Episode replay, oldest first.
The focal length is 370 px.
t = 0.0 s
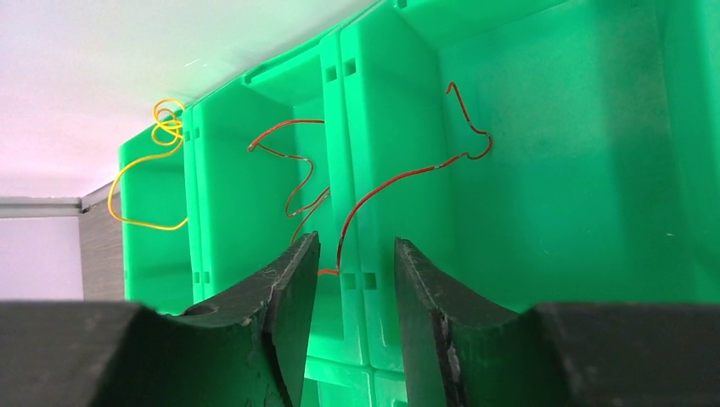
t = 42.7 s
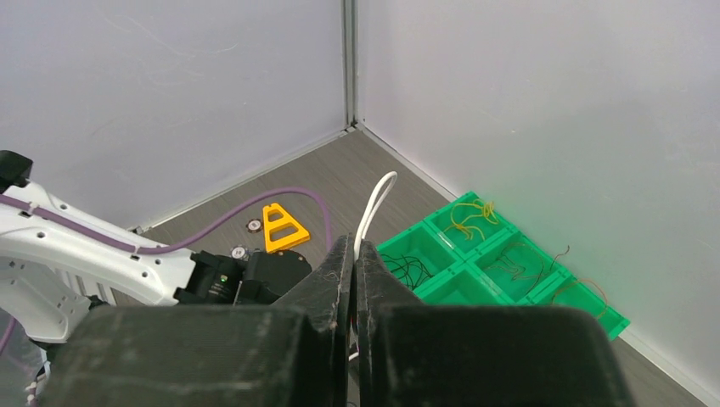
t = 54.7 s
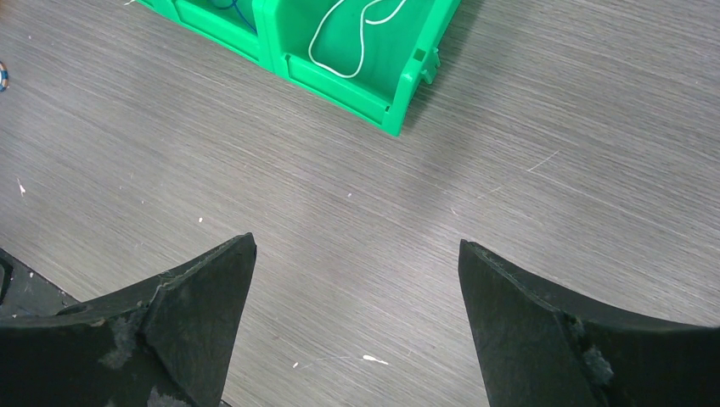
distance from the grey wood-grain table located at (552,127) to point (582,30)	73 millimeters
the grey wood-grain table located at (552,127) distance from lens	289 millimeters
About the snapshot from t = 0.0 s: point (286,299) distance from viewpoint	88 millimeters
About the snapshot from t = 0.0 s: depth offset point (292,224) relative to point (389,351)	130 millimeters
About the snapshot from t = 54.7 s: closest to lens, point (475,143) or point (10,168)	point (475,143)
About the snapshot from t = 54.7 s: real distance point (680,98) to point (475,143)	144 millimeters
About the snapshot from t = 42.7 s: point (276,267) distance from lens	385 millimeters
